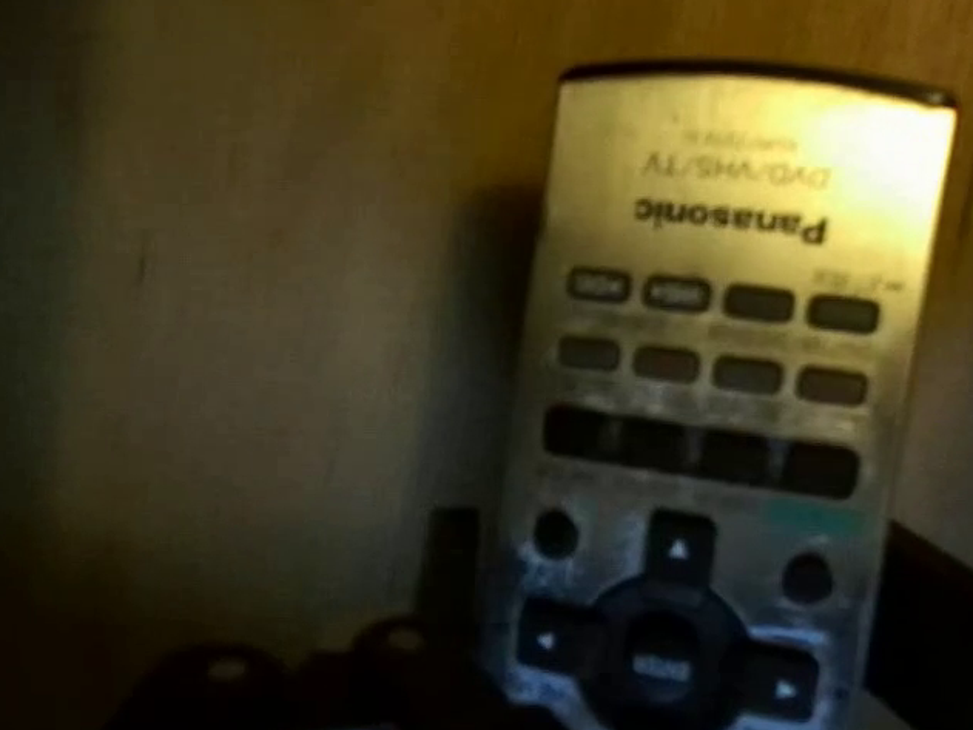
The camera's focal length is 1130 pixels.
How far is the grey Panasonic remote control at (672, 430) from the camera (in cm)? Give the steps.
Physical size ≈ 4.4 cm
Opposite edges: (516, 407), (894, 464)
Size in pixels = √((894 - 516)² + (464 - 407)²) = 382 px
Depth = focal length · physical size / size in pixels = 1130 · 4.4 / 382 = 13.0 cm
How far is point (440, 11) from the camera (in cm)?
19.4
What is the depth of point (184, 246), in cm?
21.1
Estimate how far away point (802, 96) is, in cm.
12.7
